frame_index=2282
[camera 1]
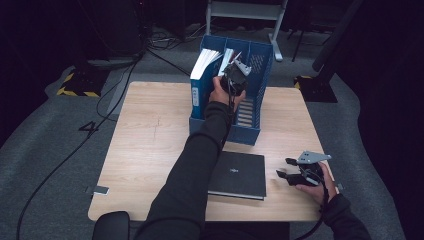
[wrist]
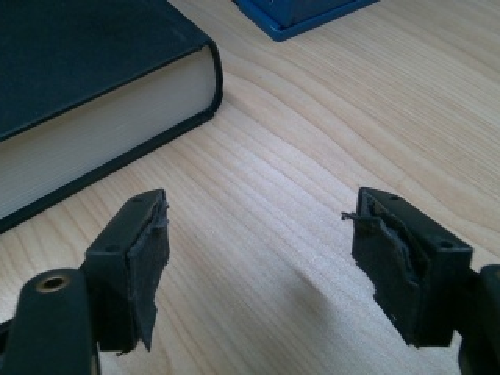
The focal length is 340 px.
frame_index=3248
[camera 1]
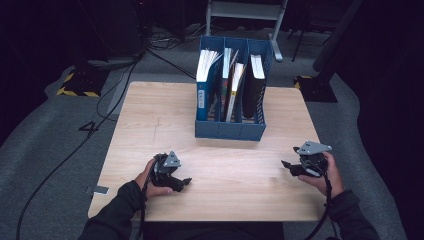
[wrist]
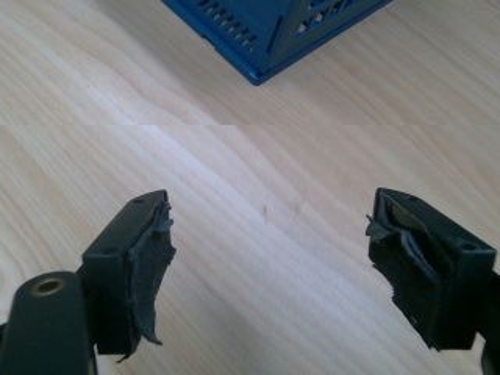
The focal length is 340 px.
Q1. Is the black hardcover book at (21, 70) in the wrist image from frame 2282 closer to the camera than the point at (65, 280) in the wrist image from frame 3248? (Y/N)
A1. N.

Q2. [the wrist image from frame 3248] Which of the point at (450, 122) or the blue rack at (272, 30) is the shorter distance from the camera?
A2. The blue rack at (272, 30).

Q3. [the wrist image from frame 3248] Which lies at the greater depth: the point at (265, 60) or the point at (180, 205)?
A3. The point at (265, 60).

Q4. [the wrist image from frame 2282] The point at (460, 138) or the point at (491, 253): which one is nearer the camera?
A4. The point at (491, 253).

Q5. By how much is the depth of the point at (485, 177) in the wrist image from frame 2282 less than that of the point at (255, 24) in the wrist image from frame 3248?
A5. 4.0 cm.

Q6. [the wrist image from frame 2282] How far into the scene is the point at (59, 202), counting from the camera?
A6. 13.1 cm.

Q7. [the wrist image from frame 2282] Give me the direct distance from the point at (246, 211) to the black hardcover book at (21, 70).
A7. 9.5 cm.

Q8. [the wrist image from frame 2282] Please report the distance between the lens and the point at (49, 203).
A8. 12.8 cm.

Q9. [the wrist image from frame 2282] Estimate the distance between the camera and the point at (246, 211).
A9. 13.6 cm.

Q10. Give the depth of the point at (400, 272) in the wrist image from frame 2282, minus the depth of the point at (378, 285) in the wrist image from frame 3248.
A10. -9.5 cm.

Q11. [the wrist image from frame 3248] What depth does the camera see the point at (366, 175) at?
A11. 19.9 cm.

